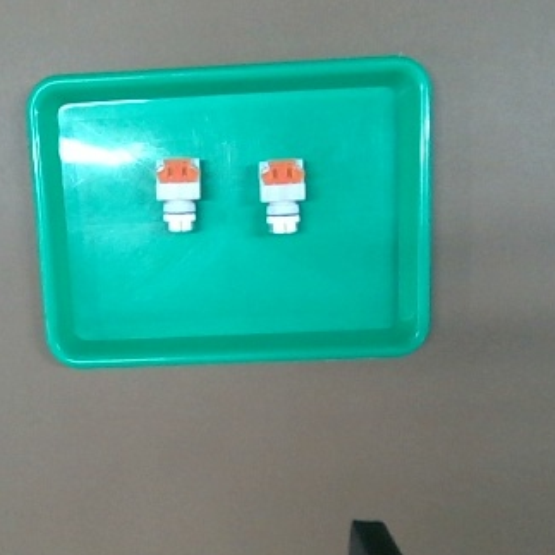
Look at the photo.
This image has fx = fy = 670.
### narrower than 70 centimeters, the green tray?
yes

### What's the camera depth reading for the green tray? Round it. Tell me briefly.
I'd estimate 60 centimeters.

